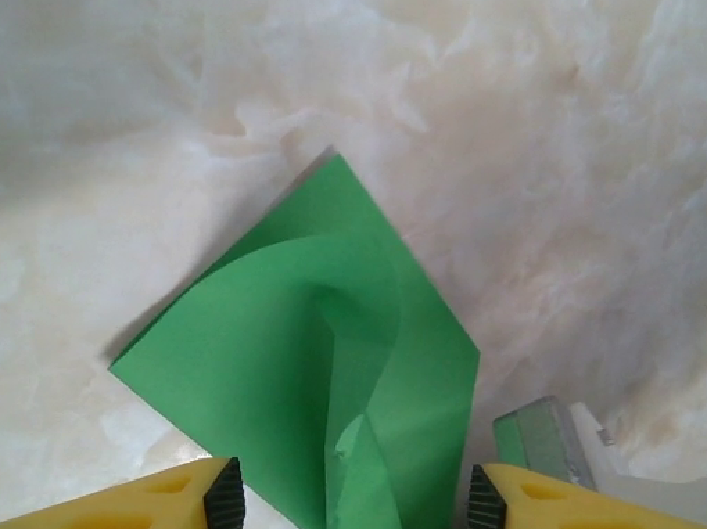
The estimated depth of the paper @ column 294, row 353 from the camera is 18.4 cm.
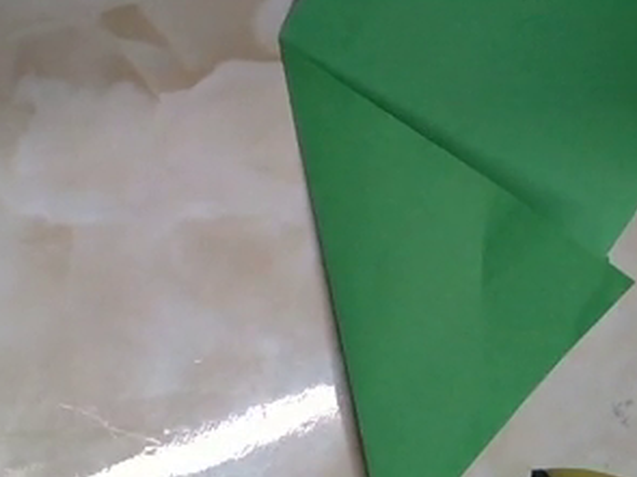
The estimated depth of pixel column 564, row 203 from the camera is 21.3 cm.
